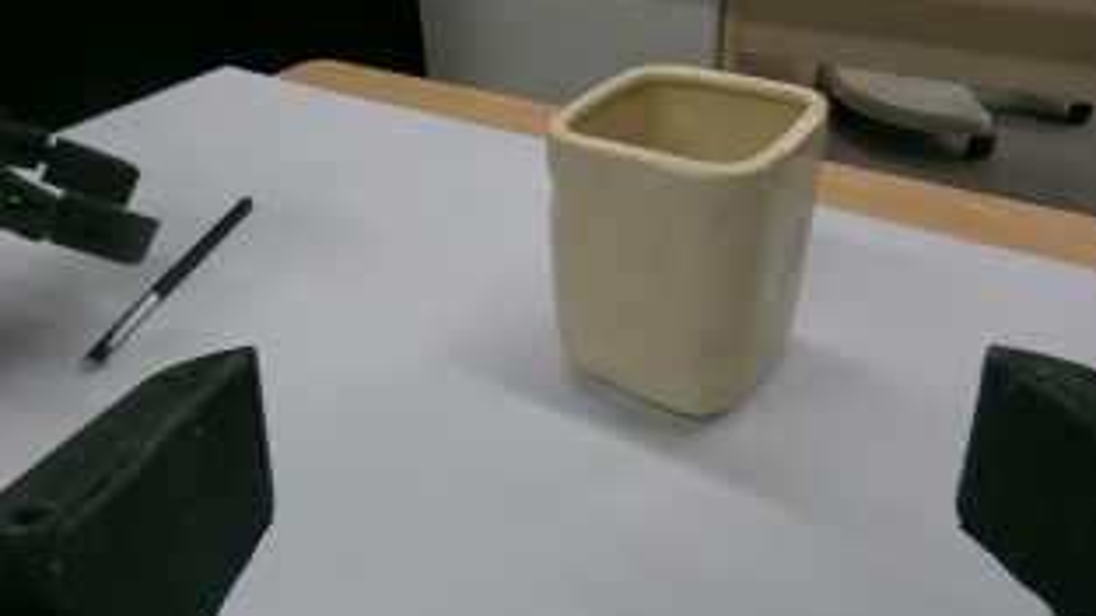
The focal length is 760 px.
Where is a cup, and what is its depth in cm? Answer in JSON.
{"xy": [663, 194], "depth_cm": 23.5}
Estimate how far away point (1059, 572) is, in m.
0.08
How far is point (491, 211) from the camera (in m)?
0.43
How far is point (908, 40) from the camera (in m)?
1.31
